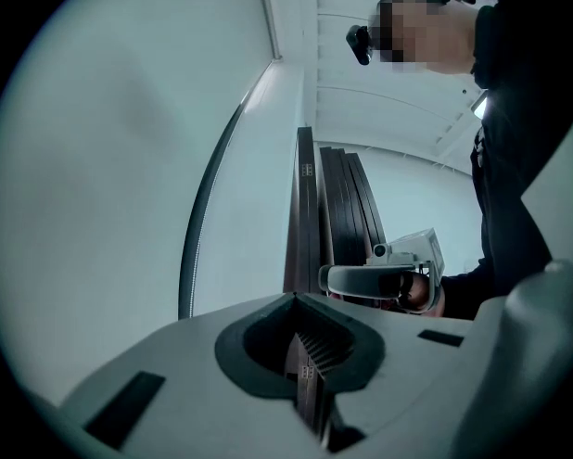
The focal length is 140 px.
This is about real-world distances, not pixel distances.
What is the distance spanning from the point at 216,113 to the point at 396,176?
200.3cm

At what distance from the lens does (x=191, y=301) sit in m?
0.335

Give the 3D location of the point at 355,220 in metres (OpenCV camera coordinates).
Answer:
(0.272, -0.036, 0.516)

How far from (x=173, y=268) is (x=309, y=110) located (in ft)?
5.733

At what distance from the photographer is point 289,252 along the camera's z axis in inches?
16.20

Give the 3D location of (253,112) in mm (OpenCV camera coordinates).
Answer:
(-144, -501, 488)

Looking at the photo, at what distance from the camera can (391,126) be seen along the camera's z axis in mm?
1235

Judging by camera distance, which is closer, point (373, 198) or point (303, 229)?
point (303, 229)

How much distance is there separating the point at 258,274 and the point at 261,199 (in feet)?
0.672

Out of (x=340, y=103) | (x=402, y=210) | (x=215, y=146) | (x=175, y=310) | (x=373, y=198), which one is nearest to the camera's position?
(x=175, y=310)

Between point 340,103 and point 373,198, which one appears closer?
point 373,198

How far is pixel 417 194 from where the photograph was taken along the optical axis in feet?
4.502

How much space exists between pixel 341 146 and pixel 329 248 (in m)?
1.701

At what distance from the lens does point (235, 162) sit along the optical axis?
43.3cm

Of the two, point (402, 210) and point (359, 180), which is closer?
point (359, 180)

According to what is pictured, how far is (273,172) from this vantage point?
1.323 feet

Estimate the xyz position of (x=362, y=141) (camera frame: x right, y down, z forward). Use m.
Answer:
(0.978, -1.150, 1.500)

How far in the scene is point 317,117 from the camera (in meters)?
1.394

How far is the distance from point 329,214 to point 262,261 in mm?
323

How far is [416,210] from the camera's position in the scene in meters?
1.330

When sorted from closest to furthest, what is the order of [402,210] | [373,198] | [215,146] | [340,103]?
[215,146] → [373,198] → [340,103] → [402,210]

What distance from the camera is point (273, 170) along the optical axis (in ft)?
1.331

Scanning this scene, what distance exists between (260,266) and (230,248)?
0.323 feet
